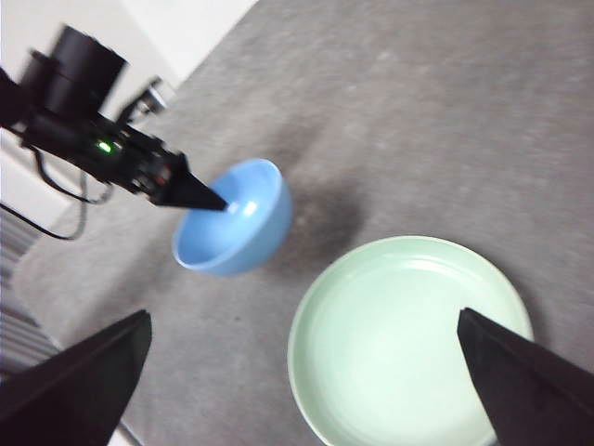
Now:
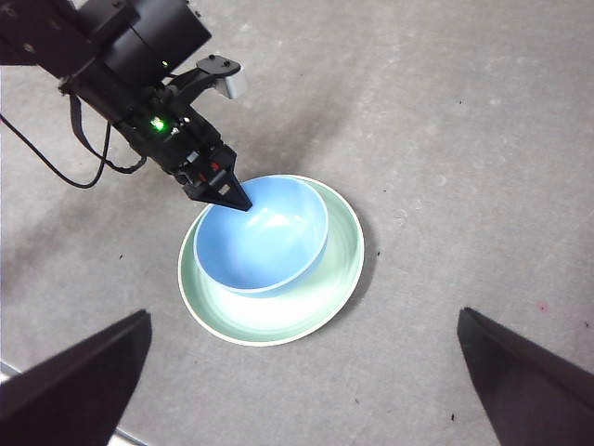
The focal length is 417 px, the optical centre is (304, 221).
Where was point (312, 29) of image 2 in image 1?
[462, 49]
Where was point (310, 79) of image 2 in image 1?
[458, 110]
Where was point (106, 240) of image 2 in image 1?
[225, 298]
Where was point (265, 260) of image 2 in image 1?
[393, 346]
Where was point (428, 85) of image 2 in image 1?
out of view
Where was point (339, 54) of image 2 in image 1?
[497, 76]
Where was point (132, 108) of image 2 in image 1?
moved
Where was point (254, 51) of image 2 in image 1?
[391, 83]
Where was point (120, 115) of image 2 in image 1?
moved
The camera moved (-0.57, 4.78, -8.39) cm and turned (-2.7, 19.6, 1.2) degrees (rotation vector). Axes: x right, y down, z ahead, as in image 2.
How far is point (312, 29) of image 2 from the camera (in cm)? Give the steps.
In image 1: (462, 49)
Lens distortion: small
Without the rotation = (462, 49) rotated by (2.7, -19.6, -1.2) degrees = (310, 36)
Shift in y = 36 - 29 = 7 px, too small to triangulate
Depth by eye ≈ 65.3 cm
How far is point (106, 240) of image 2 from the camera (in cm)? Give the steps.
In image 1: (225, 298)
Lens distortion: small
Without the rotation = (225, 298) rotated by (2.7, -19.6, -1.2) degrees = (63, 290)
Shift in y = 290 - 240 = 50 px
Pixels from centre = 290 - 221 = 69 px
Depth = (focal length × move down - pixels from centre × move ahead) / shift = (417 × 4.78 - 69 × (-8.39)) / 50 = (1993.26 - (-578.91)) / 50 = 2572.17 / 50 = 51.4 cm
